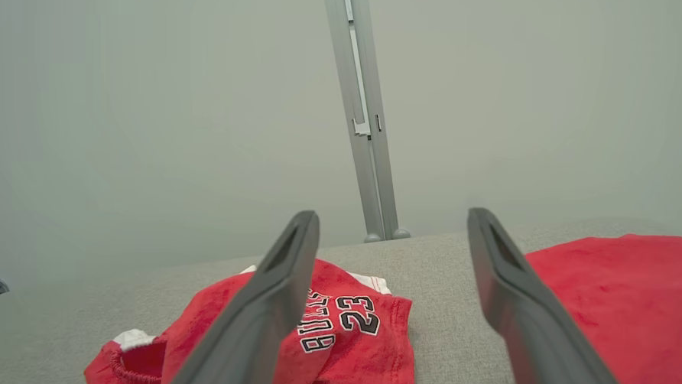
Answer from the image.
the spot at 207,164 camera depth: 0.856 m
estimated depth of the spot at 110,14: 0.774 m
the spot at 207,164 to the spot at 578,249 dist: 0.739 m
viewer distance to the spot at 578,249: 0.352 m
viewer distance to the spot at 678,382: 0.215 m
